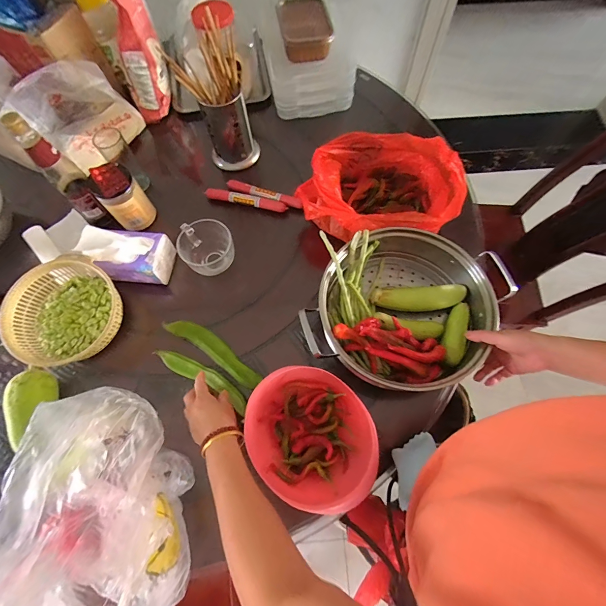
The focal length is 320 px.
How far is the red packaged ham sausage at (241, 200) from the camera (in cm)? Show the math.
Endpoints: (205, 192), (287, 208)
Real size ≈ 19.2 cm
Size in pixels = √((287 − 205)² + (208 − 192)²) = 84 px
Distance from the camera = focal length × real size ÷ size in pixels = 320 × 19.2 ÷ 84 = 73.1 cm
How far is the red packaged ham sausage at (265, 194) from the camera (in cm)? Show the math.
Endpoints: (226, 183), (302, 205)
Real size ≈ 18.0 cm
Size in pixels = √((302 − 226)² + (205 − 183)²) = 79 px
Distance from the camera = focal length × real size ÷ size in pixels = 320 × 18.0 ÷ 79 = 72.9 cm
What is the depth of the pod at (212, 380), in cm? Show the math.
Endpoints: (157, 350), (245, 408)
Real size ≈ 19.4 cm
Size in pixels = √((245 − 157)² + (408 − 350)²) = 105 px
Distance from the camera = focal length × real size ÷ size in pixels = 320 × 19.4 ÷ 105 = 59.1 cm
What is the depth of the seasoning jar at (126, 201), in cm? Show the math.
Endpoints: (94, 167), (147, 229)
Real size ≈ 17.0 cm
Size in pixels = √((147 − 94)² + (229 − 167)²) = 82 px
Distance from the camera = focal length × real size ÷ size in pixels = 320 × 17.0 ÷ 82 = 66.3 cm
